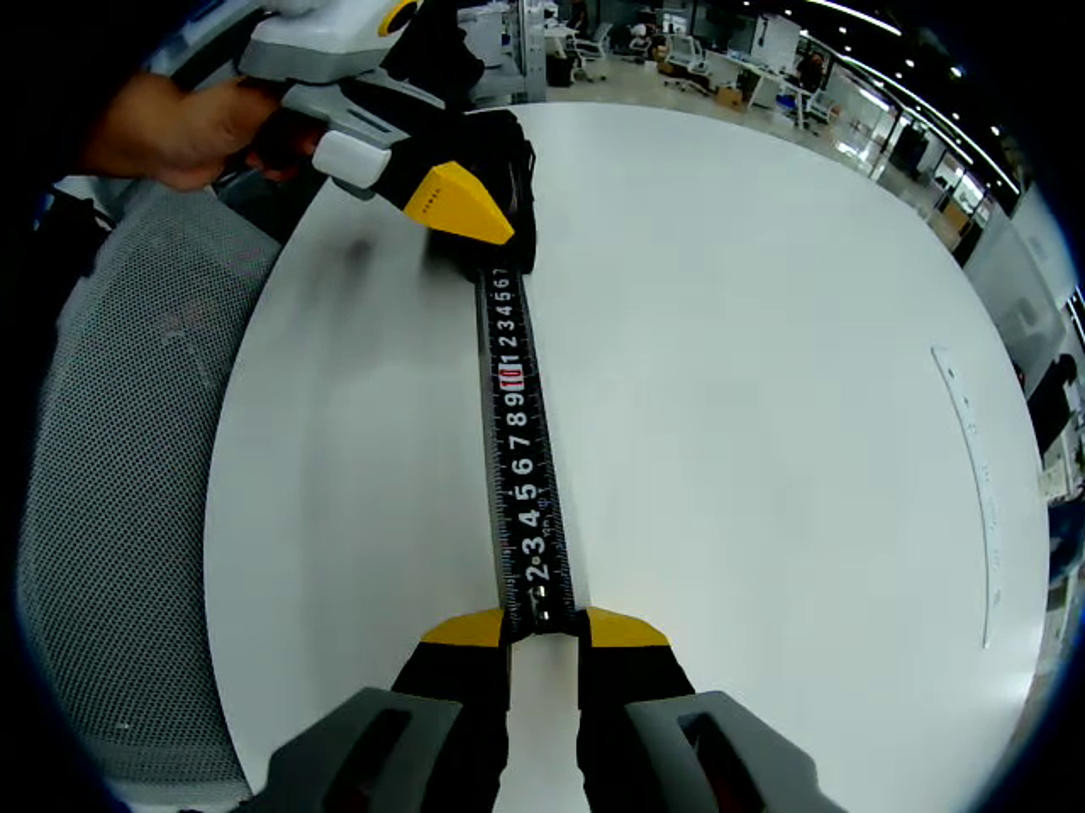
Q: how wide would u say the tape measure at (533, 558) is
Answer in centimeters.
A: Approx. 2.2 cm
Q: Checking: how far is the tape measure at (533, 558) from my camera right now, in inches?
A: Approx. 4.4 in
